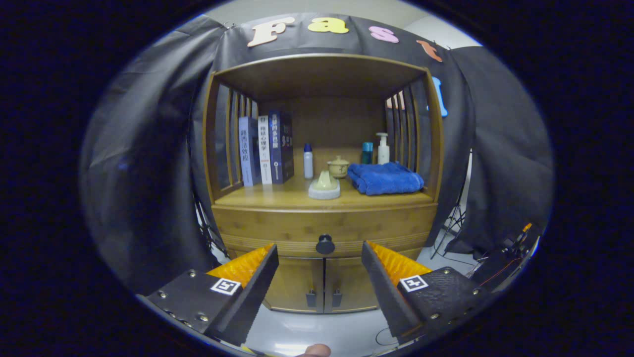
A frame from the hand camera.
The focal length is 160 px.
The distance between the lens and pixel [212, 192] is 32.6 cm.
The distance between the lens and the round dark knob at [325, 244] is 29.2 cm.
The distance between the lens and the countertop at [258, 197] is 37.5 cm.
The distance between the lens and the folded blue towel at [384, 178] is 36.2 cm.
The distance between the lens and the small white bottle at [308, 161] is 55.5 cm.
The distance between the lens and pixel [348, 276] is 36.5 cm.
